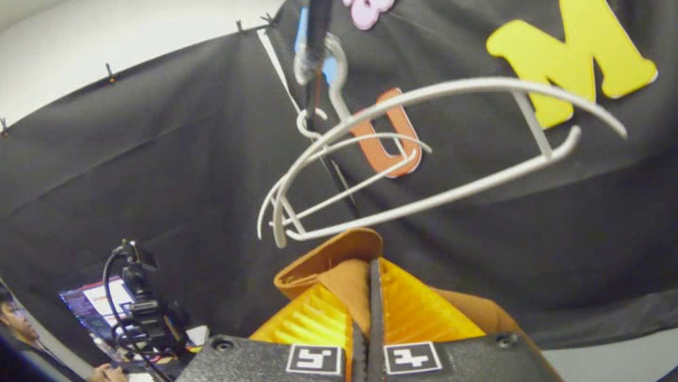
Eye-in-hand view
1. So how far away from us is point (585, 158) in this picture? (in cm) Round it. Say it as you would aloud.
fifty-five centimetres
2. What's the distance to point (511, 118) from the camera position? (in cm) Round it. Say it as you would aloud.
sixty-five centimetres
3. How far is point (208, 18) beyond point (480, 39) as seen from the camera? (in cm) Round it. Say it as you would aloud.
one hundred nine centimetres
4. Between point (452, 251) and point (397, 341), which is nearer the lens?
point (397, 341)
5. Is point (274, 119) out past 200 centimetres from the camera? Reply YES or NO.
NO
